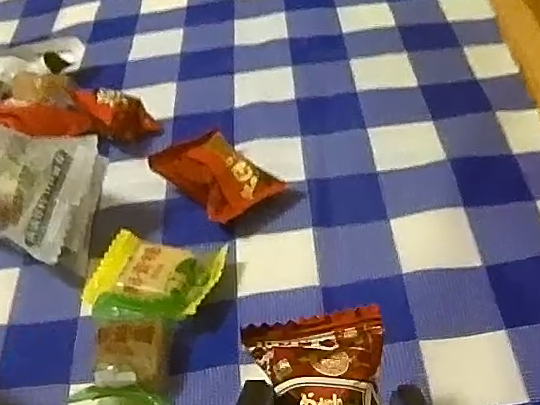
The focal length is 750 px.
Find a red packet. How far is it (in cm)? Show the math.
Position in the image: (208, 169)
Edges: (193, 200), (235, 151)
Apparent size = √((235 - 193)² + (200 - 151)²) = 65 px
True size ≈ 2.4 cm
Depth = focal length · true size / apparent size = 750 · 2.4 / 65 = 27.7 cm
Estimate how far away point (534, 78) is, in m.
0.214
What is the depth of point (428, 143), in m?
0.297
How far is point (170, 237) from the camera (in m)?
0.269
